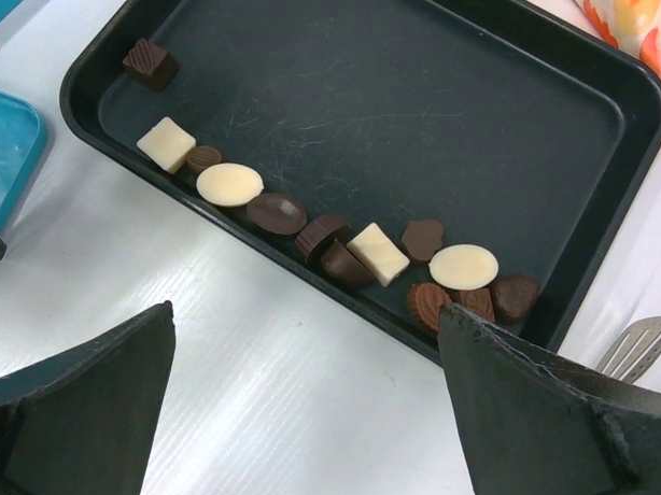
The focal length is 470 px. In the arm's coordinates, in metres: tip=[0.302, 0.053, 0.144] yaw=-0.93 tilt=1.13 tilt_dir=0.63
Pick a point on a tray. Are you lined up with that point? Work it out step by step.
Tray: pixel (450, 112)
Where the gripper would land if it went straight down: (300, 342)
Offset right in the picture ~ 0.102 m
Offset up in the picture ~ 0.155 m
Picture right, in the arm's axes = (cos(yaw), sin(yaw)) = (cos(-0.93), sin(-0.93)) = (0.598, -0.802)
Picture up, in the arm's axes = (-sin(yaw), cos(yaw)) = (0.802, 0.598)
Move = offset right * picture right + offset up * picture up = 0.102 * (0.598, -0.802) + 0.155 * (0.802, 0.598) = (0.185, 0.011) m
New position = tip + move = (0.302, 0.053) + (0.185, 0.011) = (0.487, 0.064) m
Length of the move = sqrt(0.185**2 + 0.011**2) = 0.185 m
Lined up (within 0.02 m)? 0.185 >= 0.02, so no
